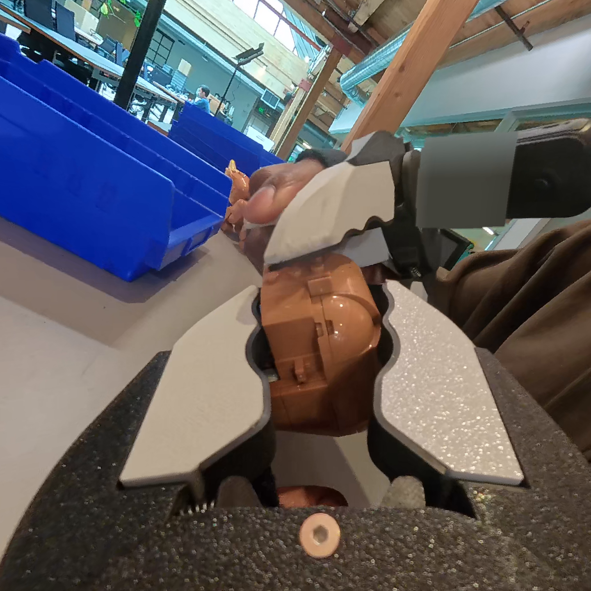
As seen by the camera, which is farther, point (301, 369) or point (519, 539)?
point (301, 369)

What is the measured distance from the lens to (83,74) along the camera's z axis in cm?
371.2

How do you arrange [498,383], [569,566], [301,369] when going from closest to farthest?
1. [569,566]
2. [498,383]
3. [301,369]

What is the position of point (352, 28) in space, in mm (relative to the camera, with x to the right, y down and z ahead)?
(893, -3958, 5079)

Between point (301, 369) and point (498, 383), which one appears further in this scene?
point (301, 369)

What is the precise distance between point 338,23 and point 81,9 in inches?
146.19

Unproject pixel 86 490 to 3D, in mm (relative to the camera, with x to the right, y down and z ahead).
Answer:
(-37, 35, 61)

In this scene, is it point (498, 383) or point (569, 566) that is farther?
point (498, 383)

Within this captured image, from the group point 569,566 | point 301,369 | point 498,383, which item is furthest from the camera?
point 301,369

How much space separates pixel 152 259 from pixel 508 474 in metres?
0.29

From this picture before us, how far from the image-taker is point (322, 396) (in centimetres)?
10.9

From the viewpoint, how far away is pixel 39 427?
0.541 feet

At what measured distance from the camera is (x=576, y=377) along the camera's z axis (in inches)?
9.43

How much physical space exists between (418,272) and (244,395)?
149 mm

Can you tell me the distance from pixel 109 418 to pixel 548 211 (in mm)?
208

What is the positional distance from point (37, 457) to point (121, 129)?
1.371 ft

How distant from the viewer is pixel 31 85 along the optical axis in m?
0.43

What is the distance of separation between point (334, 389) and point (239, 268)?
0.40 meters

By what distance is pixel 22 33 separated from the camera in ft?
11.22

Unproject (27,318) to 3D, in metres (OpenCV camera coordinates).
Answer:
(-0.162, 0.016, 0.219)

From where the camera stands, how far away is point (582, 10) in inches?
101.44

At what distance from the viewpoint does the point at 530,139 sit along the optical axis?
0.16 m

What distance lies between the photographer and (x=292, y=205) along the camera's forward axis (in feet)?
0.38
